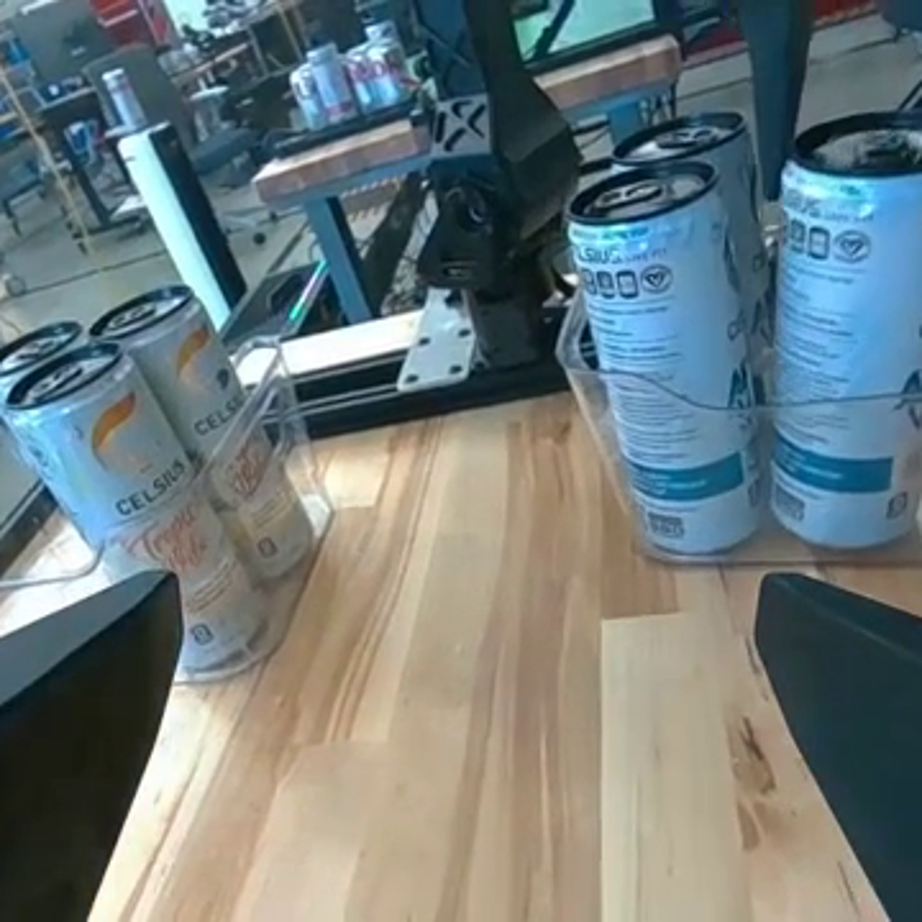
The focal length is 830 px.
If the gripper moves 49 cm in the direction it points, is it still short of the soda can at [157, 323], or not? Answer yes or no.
no
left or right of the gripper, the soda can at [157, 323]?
left
